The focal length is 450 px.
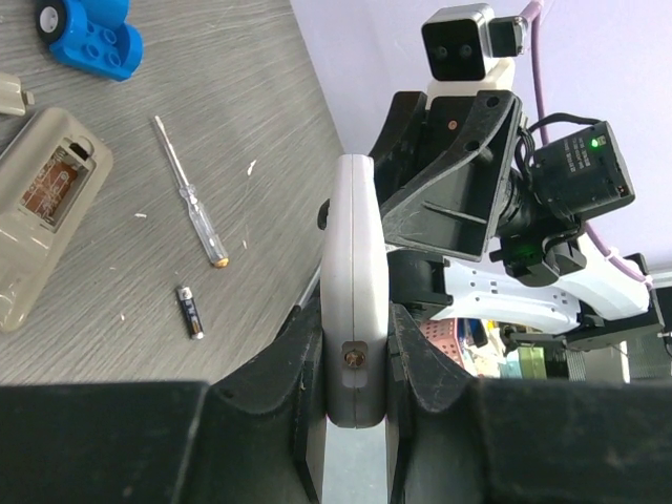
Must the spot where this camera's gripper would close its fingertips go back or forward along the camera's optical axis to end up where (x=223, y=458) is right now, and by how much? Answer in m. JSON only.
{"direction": "back", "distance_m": 0.104}

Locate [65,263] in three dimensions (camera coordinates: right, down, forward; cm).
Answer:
(-16.2, 0.7, 28.0)

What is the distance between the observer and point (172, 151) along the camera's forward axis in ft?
1.240

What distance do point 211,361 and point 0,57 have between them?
0.806 ft

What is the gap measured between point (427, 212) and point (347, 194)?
0.110m

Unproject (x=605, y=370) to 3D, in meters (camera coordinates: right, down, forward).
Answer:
(0.619, 0.271, 1.000)

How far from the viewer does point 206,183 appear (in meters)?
0.413

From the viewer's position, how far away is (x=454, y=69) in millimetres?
296

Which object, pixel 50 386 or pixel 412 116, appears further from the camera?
pixel 412 116

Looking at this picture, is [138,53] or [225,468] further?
[138,53]

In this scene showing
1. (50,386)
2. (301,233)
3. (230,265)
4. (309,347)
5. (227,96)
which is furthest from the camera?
(301,233)

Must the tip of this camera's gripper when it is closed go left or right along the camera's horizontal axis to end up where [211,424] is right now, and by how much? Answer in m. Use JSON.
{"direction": "left", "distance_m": 0.017}

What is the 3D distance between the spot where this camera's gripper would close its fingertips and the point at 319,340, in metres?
0.046

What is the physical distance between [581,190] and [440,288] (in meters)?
0.226

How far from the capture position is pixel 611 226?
0.741 m

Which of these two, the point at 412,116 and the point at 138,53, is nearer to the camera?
the point at 412,116

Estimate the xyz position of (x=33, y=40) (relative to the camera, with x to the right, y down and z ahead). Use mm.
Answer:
(-186, -130, 288)

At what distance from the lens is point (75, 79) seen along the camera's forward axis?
1.013 feet

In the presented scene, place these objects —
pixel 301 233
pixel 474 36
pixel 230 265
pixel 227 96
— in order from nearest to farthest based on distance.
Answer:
1. pixel 474 36
2. pixel 230 265
3. pixel 227 96
4. pixel 301 233

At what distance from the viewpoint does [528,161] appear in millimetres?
322

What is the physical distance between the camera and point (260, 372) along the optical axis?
8.4 cm

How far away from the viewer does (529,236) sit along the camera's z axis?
1.198ft

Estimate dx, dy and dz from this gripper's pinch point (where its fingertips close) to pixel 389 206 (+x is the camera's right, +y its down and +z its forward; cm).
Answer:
(2.0, -4.1, 7.0)

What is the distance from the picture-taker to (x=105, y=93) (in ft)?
1.083

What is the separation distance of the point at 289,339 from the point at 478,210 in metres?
0.186

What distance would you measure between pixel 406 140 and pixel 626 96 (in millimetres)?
537

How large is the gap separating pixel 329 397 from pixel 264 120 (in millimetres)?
460
